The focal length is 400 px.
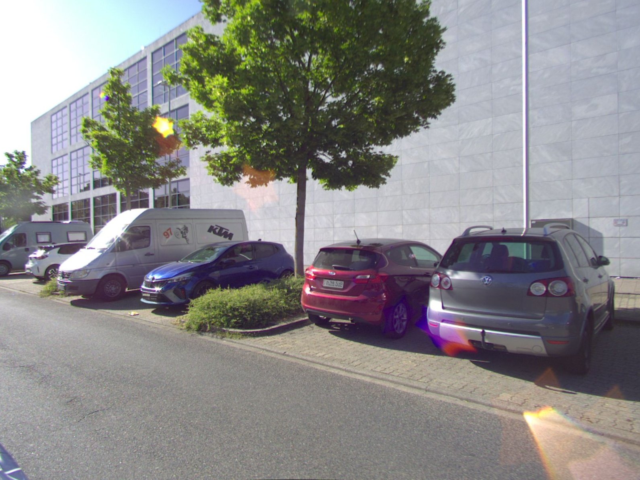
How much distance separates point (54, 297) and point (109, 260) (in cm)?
223

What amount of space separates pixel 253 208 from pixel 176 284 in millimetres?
14043

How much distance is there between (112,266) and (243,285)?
180 inches

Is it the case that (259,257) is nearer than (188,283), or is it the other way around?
(188,283)

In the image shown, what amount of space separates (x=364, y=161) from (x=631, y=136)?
8.90 m

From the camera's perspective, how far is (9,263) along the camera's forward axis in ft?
58.8

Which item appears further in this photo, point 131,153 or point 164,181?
point 164,181

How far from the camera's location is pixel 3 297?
34.5ft

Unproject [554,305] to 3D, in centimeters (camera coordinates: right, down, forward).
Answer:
(239, 65, 424)

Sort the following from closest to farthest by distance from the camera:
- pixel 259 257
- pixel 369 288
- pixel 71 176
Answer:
pixel 369 288, pixel 259 257, pixel 71 176

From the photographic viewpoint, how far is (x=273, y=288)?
7.96 m

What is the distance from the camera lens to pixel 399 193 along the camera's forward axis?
649 inches

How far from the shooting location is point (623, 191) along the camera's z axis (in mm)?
12161

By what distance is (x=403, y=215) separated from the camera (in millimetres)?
16372

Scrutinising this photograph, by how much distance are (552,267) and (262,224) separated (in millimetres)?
17877

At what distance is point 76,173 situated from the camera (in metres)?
37.0

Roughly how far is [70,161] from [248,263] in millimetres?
37615

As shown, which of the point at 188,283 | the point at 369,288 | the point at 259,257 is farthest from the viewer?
the point at 259,257

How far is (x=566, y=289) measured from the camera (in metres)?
4.21

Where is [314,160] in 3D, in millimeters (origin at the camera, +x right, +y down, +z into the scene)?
(-125, -1754, 9060)

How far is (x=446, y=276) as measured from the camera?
5.09m

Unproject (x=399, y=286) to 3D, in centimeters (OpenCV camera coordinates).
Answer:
(117, 66, 597)

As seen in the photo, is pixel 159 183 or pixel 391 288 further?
pixel 159 183
